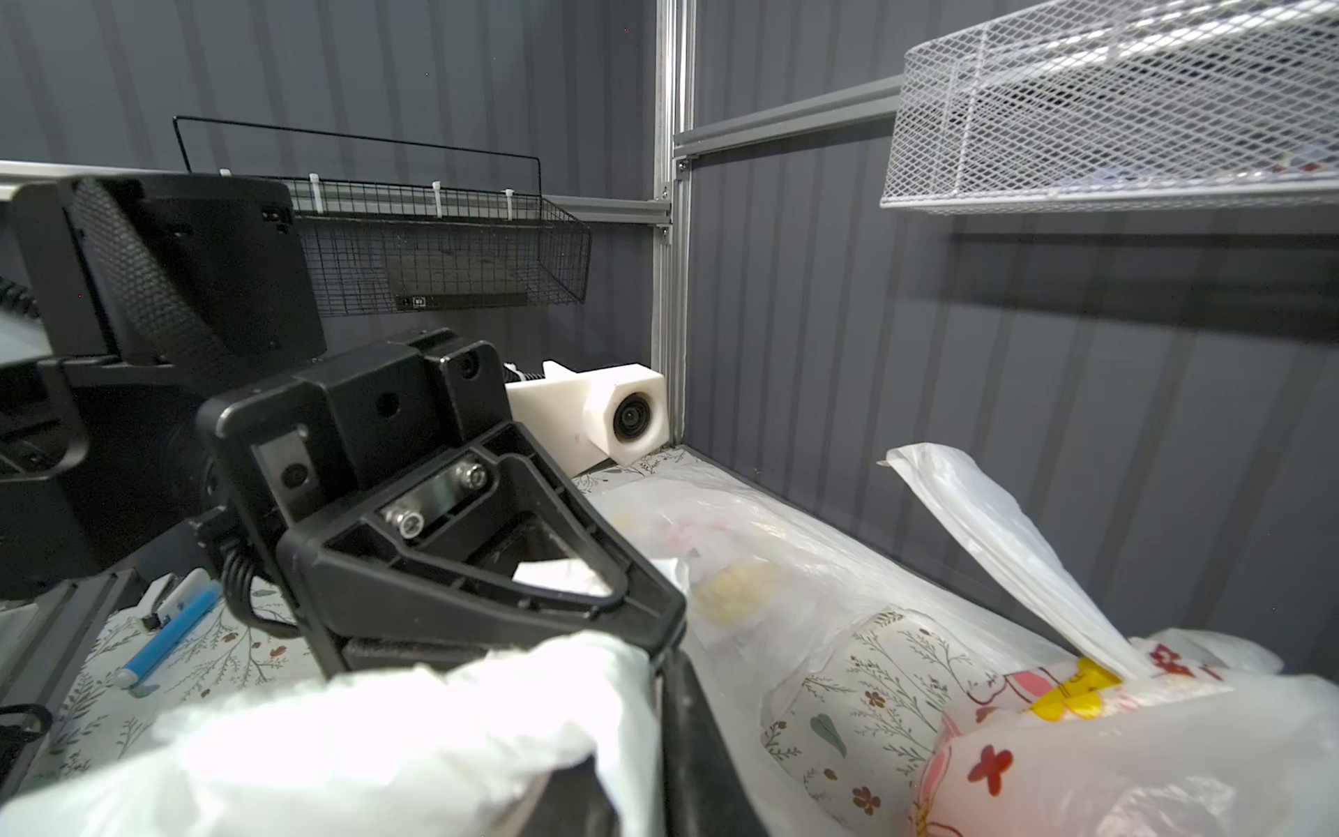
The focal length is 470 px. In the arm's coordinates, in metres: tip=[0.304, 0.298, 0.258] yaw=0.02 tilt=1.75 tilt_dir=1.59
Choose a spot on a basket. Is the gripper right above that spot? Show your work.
Basket: at (1081, 102)
Spot straight below the gripper: (652, 678)
Gap right in the picture: about 0.275 m
Gap up in the picture: about 0.268 m
Picture right, in the arm's axes = (cos(yaw), sin(yaw)) = (cos(0.02), sin(0.02)) = (1.000, 0.020)
Picture up, in the arm's axes = (-sin(yaw), cos(yaw)) = (-0.020, 1.000)
Move = gap right * picture right + gap up * picture up = 0.275 * (1.000, 0.020) + 0.268 * (-0.020, 1.000) = (0.270, 0.274) m
Target = tip + move = (0.304, 0.298) + (0.270, 0.274) = (0.574, 0.572) m
Length of the move = sqrt(0.270^2 + 0.274^2) = 0.385 m
Lined up (within 0.02 m)? 0.385 >= 0.02, so no
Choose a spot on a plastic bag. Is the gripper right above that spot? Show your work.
Plastic bag: at (1151, 742)
Spot straight below the gripper: (652, 678)
Gap right in the picture: about 0.205 m
Gap up in the picture: about 0.072 m, after correcting for the viewing angle (in raw pixels, the point is below the landing spot)
Picture right, in the arm's axes = (cos(yaw), sin(yaw)) = (cos(0.02), sin(0.02)) = (1.000, 0.020)
Picture up, in the arm's axes = (-sin(yaw), cos(yaw)) = (-0.020, 1.000)
Move = gap right * picture right + gap up * picture up = 0.205 * (1.000, 0.020) + 0.072 * (-0.020, 1.000) = (0.204, 0.076) m
Target = tip + move = (0.304, 0.298) + (0.204, 0.076) = (0.508, 0.374) m
Length of the move = sqrt(0.204^2 + 0.076^2) = 0.218 m
Lined up (within 0.02 m)? 0.218 >= 0.02, so no
